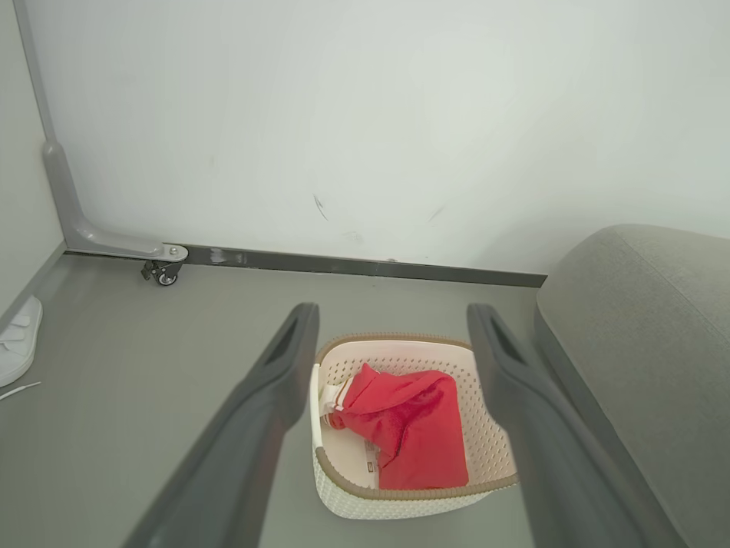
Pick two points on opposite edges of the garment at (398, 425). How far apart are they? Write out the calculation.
Actual size ~ 16.0 cm
Edge pixels: (348, 428), (461, 422)
Size in the image = sqrt((461 - 348)**2 + (428 - 422)**2) = 113 px
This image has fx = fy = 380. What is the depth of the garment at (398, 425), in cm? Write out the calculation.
Distance from the camera = focal length * actual size / size in the image = 380 * 16.0 / 113 = 53.8 cm
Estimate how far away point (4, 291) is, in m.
0.511
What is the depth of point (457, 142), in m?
0.756
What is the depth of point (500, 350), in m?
0.084
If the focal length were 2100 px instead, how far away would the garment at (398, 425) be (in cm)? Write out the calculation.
Distance from the camera = focal length * actual size / size in the image = 2100 * 16.0 / 113 = 297.3 cm
